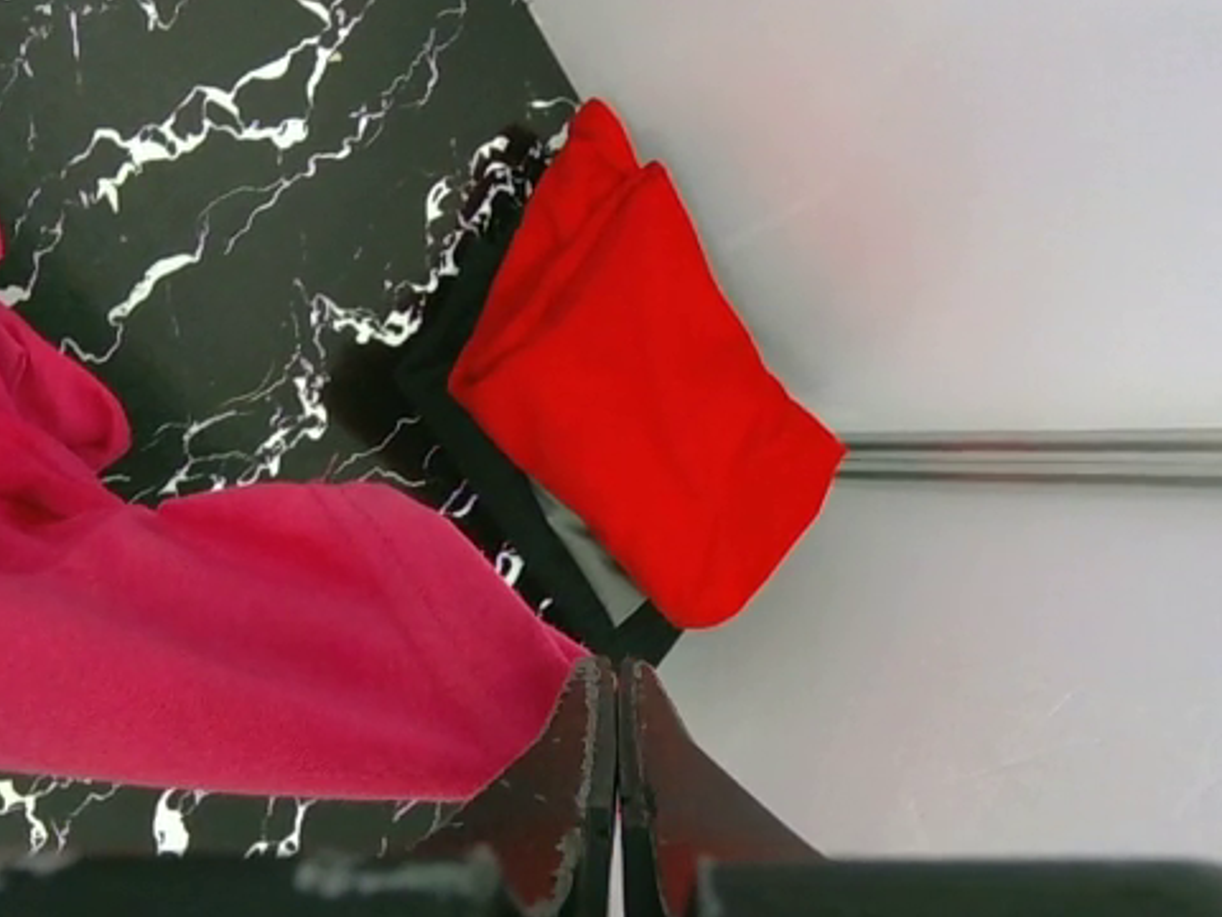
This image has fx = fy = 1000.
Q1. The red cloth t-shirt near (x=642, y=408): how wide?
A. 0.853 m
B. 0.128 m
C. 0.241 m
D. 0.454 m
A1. C

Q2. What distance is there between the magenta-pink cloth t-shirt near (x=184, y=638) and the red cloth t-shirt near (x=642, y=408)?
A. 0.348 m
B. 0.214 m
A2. A

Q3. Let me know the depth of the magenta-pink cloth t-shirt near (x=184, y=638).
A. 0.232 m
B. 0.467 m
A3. A

